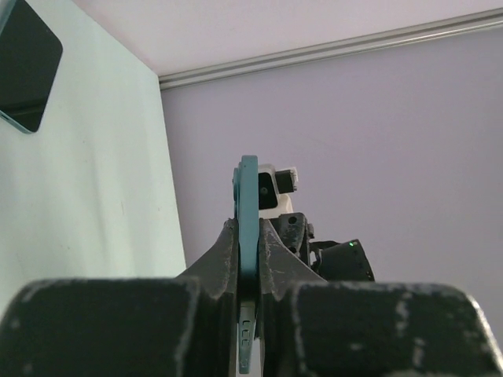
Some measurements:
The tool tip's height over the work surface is 24.4 cm.
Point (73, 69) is 0.0 cm above the work surface.
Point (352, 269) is 31.8 cm above the work surface.
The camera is 26.5 cm above the work surface.
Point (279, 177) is 25.9 cm above the work surface.
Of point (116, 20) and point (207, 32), point (207, 32) is higher.
